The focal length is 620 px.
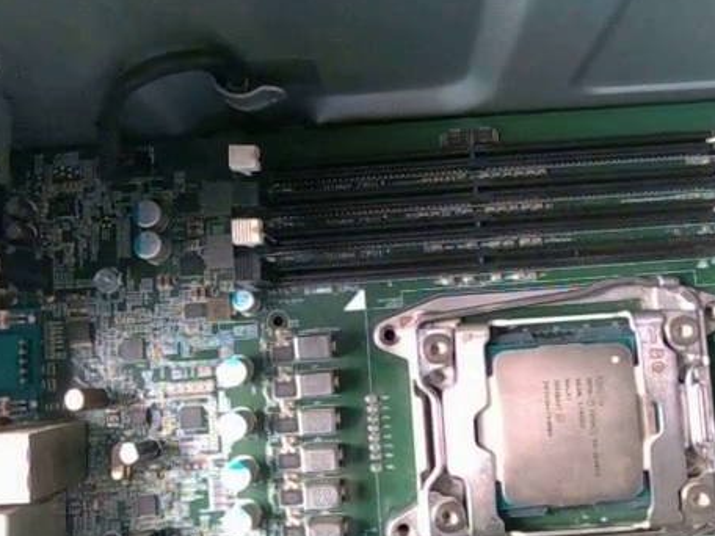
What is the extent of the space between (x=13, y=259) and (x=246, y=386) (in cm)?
7.1

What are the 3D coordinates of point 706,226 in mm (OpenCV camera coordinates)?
(101, -12, 174)

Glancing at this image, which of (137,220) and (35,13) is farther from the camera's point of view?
(137,220)

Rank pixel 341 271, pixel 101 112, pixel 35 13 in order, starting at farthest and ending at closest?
pixel 341 271 > pixel 101 112 > pixel 35 13

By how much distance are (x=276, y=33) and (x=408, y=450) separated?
0.11m

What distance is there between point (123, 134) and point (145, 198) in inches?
0.77

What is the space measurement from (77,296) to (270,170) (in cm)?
6.8

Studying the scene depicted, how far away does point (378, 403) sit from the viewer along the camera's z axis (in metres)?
0.18

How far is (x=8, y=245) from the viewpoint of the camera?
17.0 centimetres

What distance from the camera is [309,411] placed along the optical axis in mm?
171

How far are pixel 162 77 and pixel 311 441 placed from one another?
0.10 m

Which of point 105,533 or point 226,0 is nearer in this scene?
point 226,0

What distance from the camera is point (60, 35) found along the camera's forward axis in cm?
13.7

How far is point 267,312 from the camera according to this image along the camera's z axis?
182 mm

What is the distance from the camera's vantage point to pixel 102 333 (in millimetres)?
185

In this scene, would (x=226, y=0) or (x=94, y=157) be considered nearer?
(x=226, y=0)

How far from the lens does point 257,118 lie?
0.18m

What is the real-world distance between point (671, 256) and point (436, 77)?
8.5 centimetres

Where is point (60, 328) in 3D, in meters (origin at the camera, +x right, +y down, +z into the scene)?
(-0.087, 0.018, 0.186)

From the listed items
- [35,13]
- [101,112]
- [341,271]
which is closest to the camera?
[35,13]

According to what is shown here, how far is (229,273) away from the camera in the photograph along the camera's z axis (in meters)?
0.18

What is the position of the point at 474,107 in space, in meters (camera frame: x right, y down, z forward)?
(0.035, -0.048, 0.185)

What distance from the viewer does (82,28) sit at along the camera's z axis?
0.447ft
